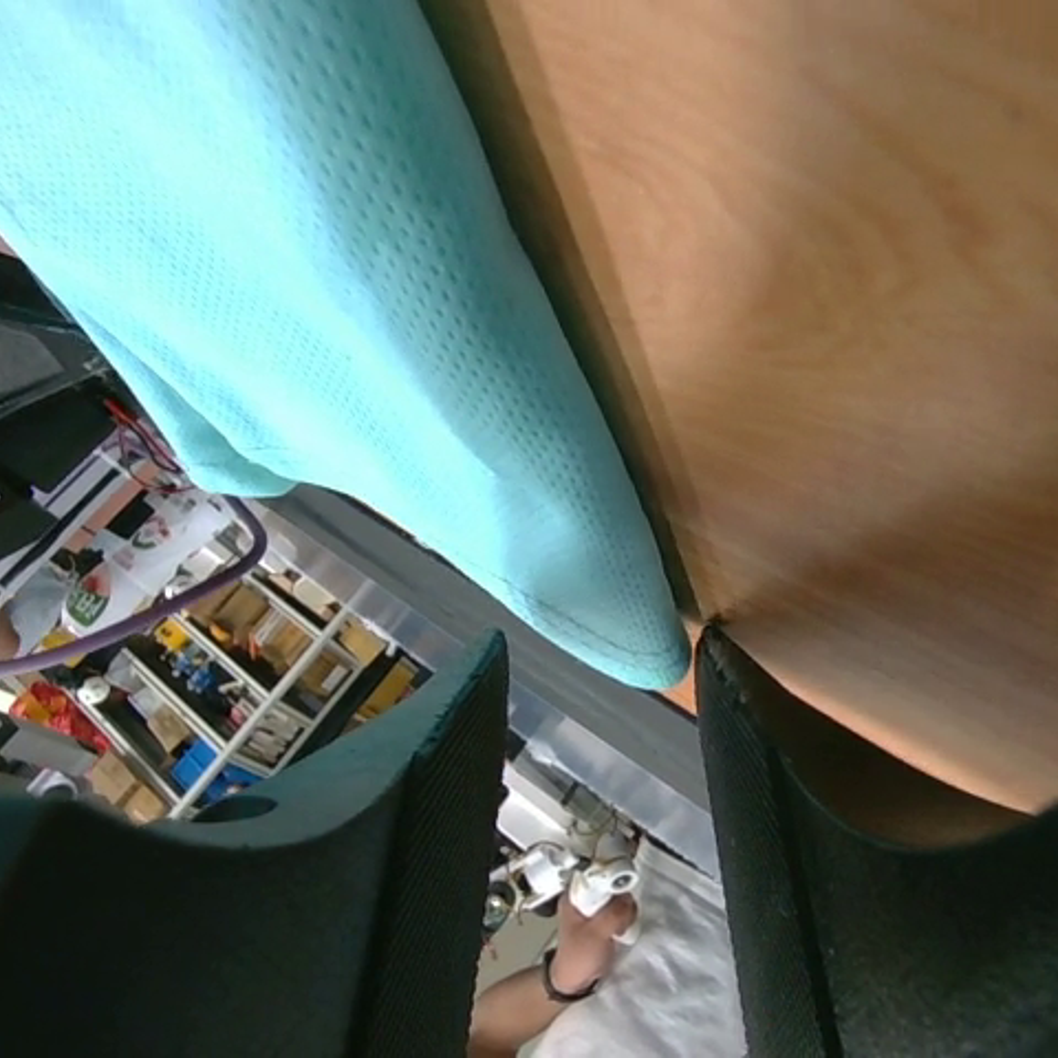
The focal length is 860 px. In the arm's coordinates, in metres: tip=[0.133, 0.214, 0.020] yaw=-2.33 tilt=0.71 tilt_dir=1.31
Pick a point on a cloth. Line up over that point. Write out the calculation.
Cloth: at (247, 186)
Where the gripper would land: (605, 641)
Offset right in the picture ≈ -0.041 m
Offset up in the picture ≈ 0.082 m
Picture right, in the arm's axes = (cos(yaw), sin(yaw)) = (cos(-2.33), sin(-2.33)) = (-0.688, -0.725)
Picture up, in the arm's axes = (-sin(yaw), cos(yaw)) = (0.725, -0.688)
Move = offset right × picture right + offset up × picture up = -0.041 × (-0.688, -0.725) + 0.082 × (0.725, -0.688) = (0.088, -0.027) m
New position = tip + move = (0.133, 0.214) + (0.088, -0.027) = (0.221, 0.187) m
Length of the move = √(0.088² + (-0.027)²) = 0.092 m
Lined up before the move (within 0.02 m)? 0.092 ≥ 0.02, so no
